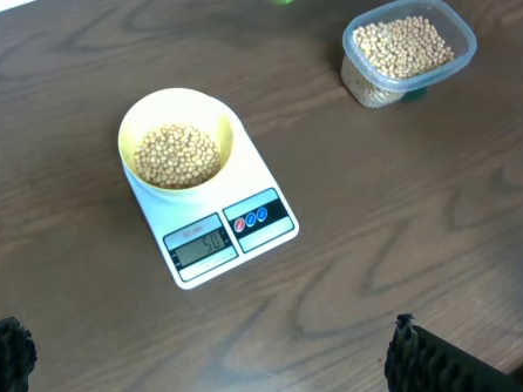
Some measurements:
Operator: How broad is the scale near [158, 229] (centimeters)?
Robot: 15.1 cm
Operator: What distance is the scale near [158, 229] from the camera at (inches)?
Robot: 16.3 in
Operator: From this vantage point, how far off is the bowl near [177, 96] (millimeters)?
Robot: 407 mm
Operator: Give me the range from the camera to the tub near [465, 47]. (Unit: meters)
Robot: 0.472 m
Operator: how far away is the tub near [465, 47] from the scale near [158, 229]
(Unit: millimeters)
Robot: 441 mm
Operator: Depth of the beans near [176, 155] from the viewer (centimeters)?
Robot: 41.8 cm
